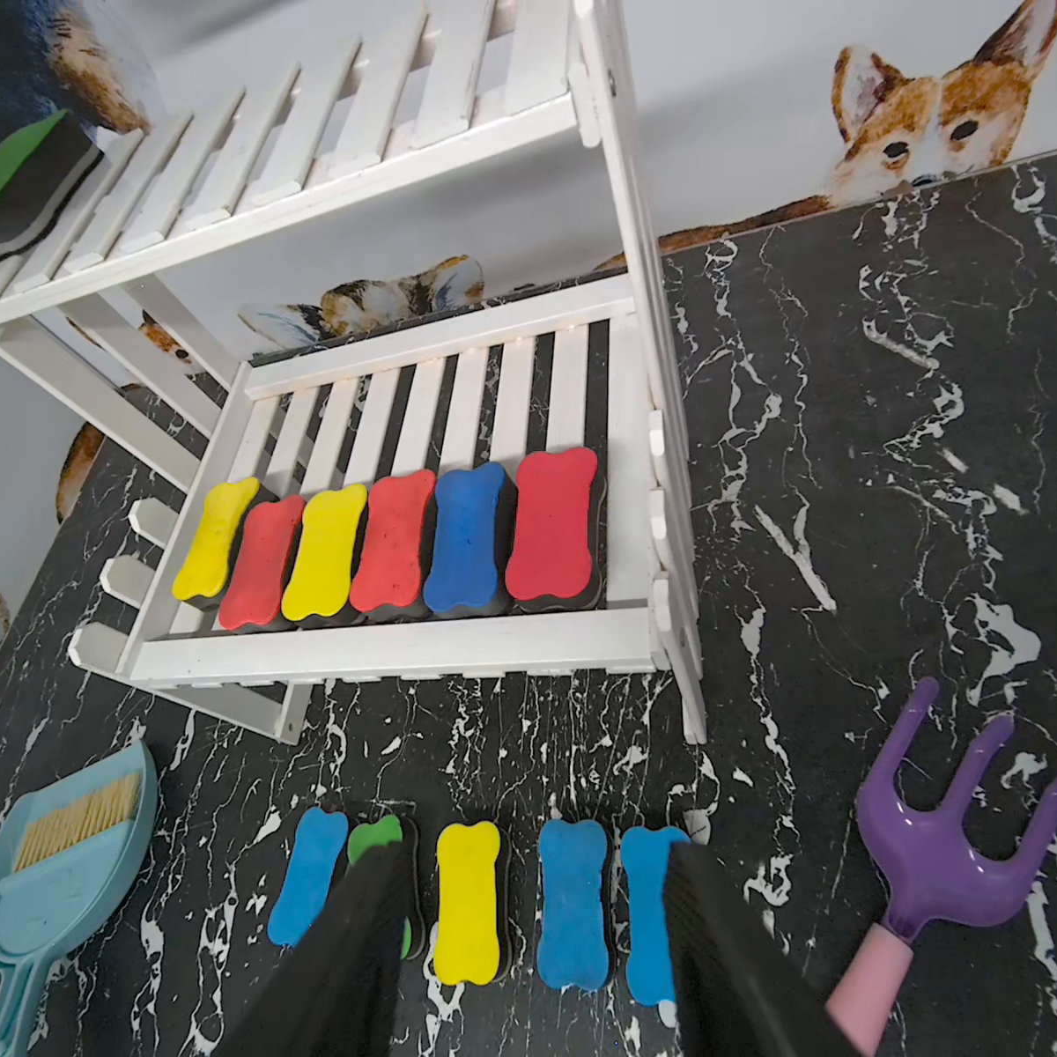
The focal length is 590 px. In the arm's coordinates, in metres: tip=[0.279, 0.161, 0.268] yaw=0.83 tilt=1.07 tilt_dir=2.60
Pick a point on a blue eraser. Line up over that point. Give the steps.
Blue eraser: pixel (571, 842)
Where the gripper would land: (711, 924)
Error right in the picture ≈ -0.067 m
Error up in the picture ≈ 0.035 m
Picture right, in the arm's axes = (cos(yaw), sin(yaw)) = (cos(0.83), sin(0.83)) = (0.675, 0.738)
Picture up, in the arm's axes = (-sin(yaw), cos(yaw)) = (-0.738, 0.675)
Move = error right × picture right + error up × picture up = -0.067 × (0.675, 0.738) + 0.035 × (-0.738, 0.675) = (-0.071, -0.026) m
New position = tip + move = (0.279, 0.161) + (-0.071, -0.026) = (0.208, 0.135) m
Length of the move = √((-0.071)² + (-0.026)²) = 0.076 m
Lined up already (within 0.02 m)? 0.076 ≥ 0.02, so no
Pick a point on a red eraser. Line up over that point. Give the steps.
Red eraser: pixel (271, 522)
Where the gripper would land: (711, 924)
Error right in the picture ≈ -0.189 m
Error up in the picture ≈ 0.167 m
Picture right, in the arm's axes = (cos(yaw), sin(yaw)) = (cos(0.83), sin(0.83)) = (0.675, 0.738)
Picture up, in the arm's axes = (-sin(yaw), cos(yaw)) = (-0.738, 0.675)
Move = error right × picture right + error up × picture up = -0.189 × (0.675, 0.738) + 0.167 × (-0.738, 0.675) = (-0.251, -0.027) m
New position = tip + move = (0.279, 0.161) + (-0.251, -0.027) = (0.028, 0.134) m
Length of the move = √((-0.251)² + (-0.027)²) = 0.252 m
Lined up already (within 0.02 m)? 0.252 ≥ 0.02, so no
